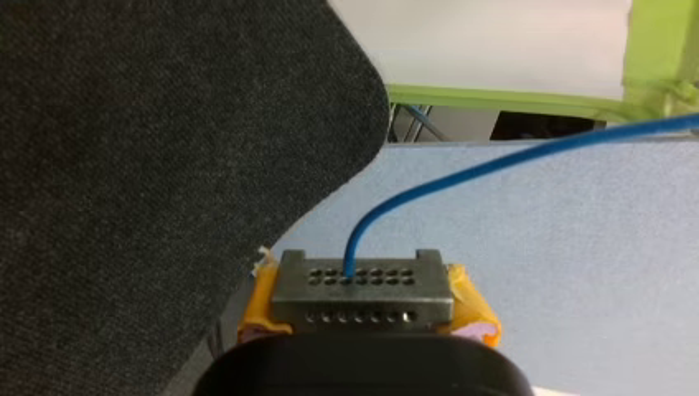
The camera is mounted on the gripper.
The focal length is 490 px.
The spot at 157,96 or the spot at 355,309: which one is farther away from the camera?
the spot at 157,96
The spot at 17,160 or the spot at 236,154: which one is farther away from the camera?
the spot at 236,154
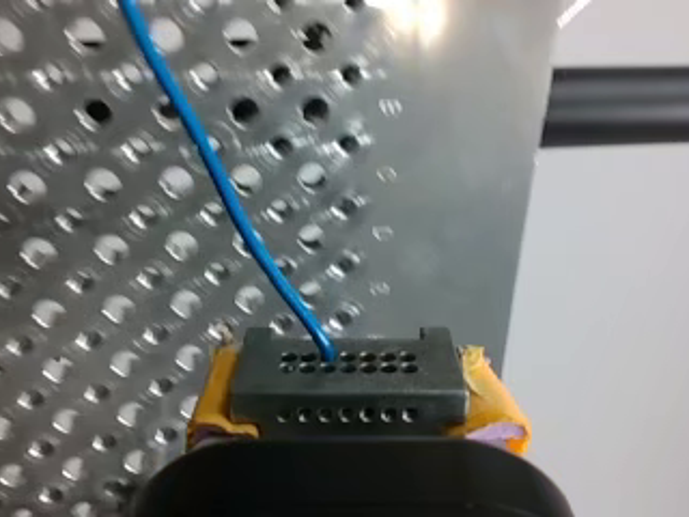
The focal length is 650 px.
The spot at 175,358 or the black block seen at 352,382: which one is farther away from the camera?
the spot at 175,358
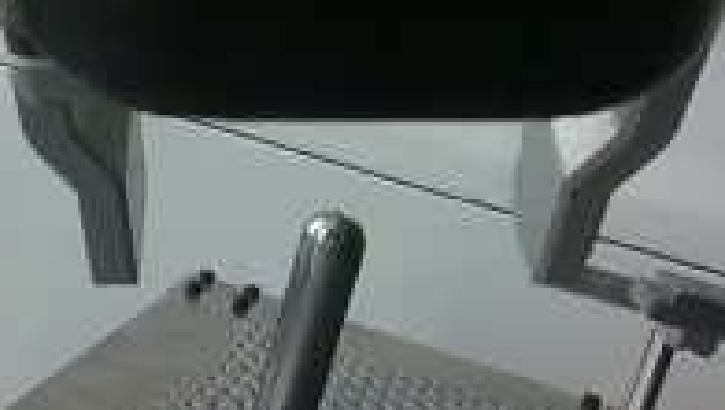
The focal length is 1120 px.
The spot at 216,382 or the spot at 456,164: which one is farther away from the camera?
the spot at 456,164
